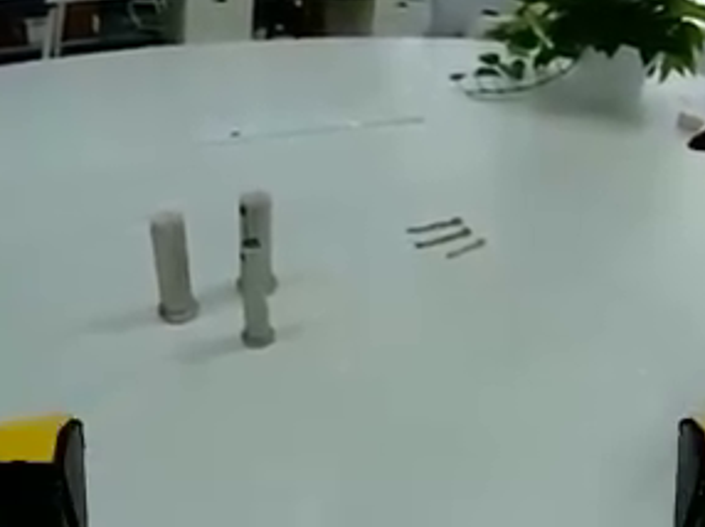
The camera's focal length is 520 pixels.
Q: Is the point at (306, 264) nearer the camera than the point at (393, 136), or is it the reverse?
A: The point at (306, 264)
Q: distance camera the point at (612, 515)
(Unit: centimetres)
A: Approximately 20 cm
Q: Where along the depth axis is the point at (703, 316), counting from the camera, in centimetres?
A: Approximately 34 cm
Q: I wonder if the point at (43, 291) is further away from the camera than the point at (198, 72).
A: No
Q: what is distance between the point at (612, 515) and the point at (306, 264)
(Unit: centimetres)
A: Approximately 25 cm
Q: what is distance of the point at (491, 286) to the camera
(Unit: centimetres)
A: Approximately 36 cm
